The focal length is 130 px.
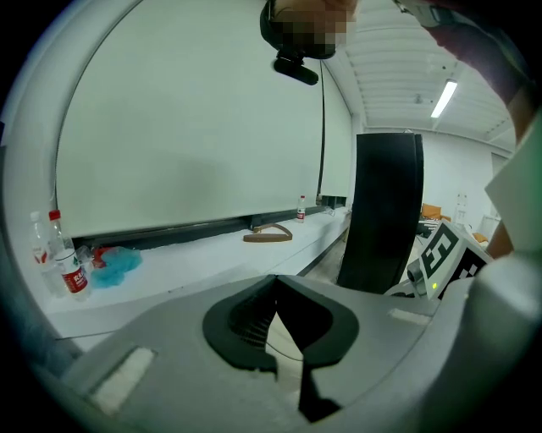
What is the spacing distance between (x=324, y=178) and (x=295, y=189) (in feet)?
2.00

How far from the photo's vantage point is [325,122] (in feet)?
3.85

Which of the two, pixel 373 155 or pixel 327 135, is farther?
pixel 327 135

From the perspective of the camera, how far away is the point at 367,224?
0.67 meters

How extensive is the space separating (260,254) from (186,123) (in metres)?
0.59

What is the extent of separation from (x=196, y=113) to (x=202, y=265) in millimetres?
570

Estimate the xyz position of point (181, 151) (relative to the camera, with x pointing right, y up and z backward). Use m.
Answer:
(-0.330, 0.232, -0.381)

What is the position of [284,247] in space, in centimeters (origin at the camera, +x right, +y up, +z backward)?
(6.1, -16.4, -63.5)

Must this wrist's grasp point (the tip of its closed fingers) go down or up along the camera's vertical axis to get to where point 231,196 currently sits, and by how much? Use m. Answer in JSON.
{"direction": "up", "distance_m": 0.142}

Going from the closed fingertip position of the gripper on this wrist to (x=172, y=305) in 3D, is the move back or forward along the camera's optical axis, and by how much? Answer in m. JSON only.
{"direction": "back", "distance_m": 0.051}

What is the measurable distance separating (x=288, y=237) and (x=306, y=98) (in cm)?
117.0

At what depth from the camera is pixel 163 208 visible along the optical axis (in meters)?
0.38

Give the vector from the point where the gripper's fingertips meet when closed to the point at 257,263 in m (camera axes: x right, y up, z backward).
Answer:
(-0.070, -0.146, -0.395)

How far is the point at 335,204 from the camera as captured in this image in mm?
2083

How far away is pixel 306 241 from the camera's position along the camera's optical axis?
0.81 metres

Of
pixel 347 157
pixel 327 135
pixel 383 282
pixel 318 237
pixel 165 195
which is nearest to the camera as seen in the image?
pixel 165 195

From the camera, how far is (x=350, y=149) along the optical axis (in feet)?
6.98

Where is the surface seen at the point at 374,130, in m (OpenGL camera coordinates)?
(2.927, 2.421, -2.659)

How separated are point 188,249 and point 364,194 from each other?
958 mm

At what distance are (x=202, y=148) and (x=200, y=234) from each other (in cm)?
40.3

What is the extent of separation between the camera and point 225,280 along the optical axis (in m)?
0.38

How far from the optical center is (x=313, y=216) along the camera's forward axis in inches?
54.10

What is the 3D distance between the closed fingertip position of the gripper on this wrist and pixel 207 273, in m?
0.34

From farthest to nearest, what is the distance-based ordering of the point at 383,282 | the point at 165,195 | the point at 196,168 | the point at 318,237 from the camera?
the point at 318,237, the point at 383,282, the point at 196,168, the point at 165,195

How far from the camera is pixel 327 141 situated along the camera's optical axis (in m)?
1.27

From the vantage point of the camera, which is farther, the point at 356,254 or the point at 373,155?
the point at 356,254

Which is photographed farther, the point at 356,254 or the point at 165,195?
the point at 356,254
